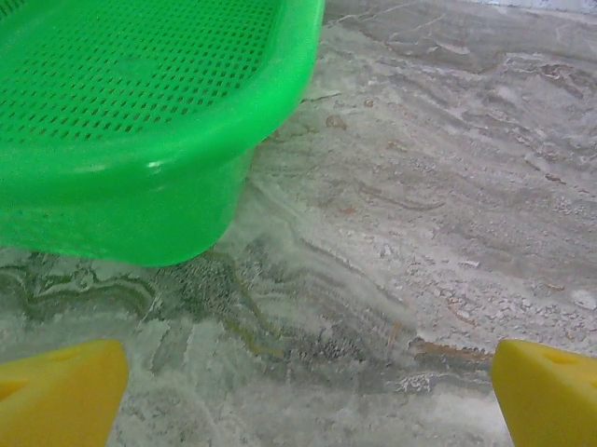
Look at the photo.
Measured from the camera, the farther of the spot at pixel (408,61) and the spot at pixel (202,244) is the spot at pixel (408,61).
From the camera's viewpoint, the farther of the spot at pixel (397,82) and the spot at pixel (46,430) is the spot at pixel (397,82).
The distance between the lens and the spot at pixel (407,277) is 173 mm.
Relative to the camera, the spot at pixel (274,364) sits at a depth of 146 mm.
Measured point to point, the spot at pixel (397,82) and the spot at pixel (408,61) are 34 mm apart.
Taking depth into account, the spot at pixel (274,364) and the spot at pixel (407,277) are 73 mm apart.
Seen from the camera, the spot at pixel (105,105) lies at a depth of 232 mm.
